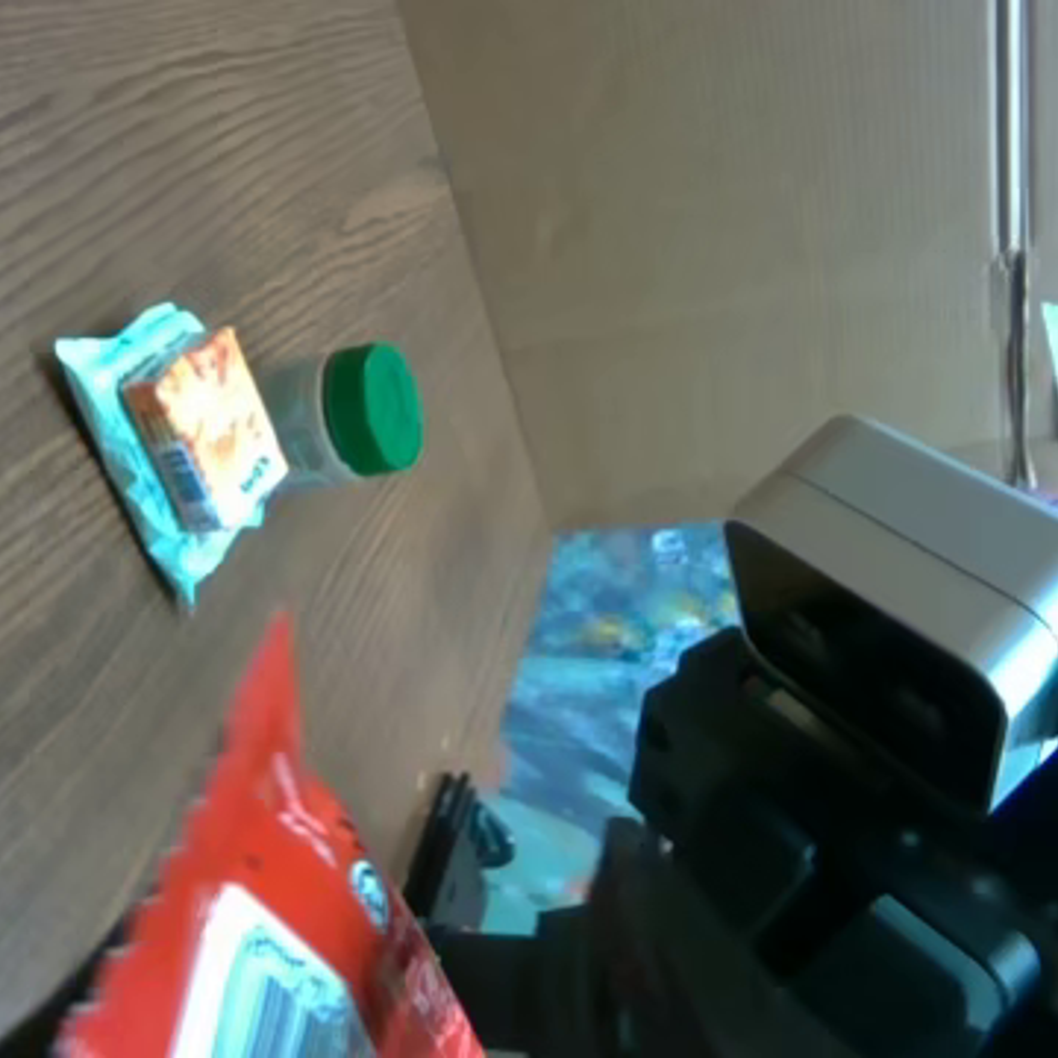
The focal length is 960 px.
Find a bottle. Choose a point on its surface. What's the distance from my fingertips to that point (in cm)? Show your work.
Where the fingertips would meet: at (399, 869), depth ≈ 9.5 cm
Bottle: at (342, 398), depth ≈ 45.8 cm
Ahead = object depth - fingertip depth = 45.8 - 9.5 = 36.3 cm
Right of the fingertips ≈ -3.1 cm
Down from the fingertips ≈ -9.7 cm
Distance = √(ahead² + right² + down²) = √(36.3² + (-3.1)² + (-9.7)²) = 37.7 cm
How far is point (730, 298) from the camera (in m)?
0.82
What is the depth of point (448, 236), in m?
0.84
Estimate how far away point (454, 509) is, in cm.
76.9
